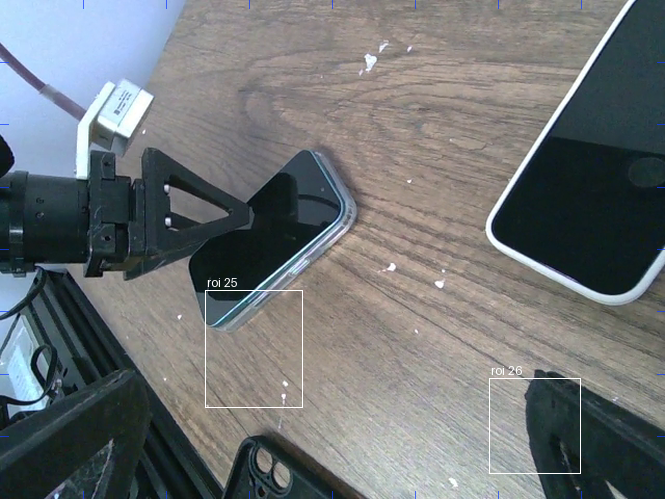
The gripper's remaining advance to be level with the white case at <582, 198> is 11.4 cm.
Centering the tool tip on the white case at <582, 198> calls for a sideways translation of 11.7 cm to the right.
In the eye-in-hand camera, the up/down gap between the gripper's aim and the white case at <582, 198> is 1.2 cm up.
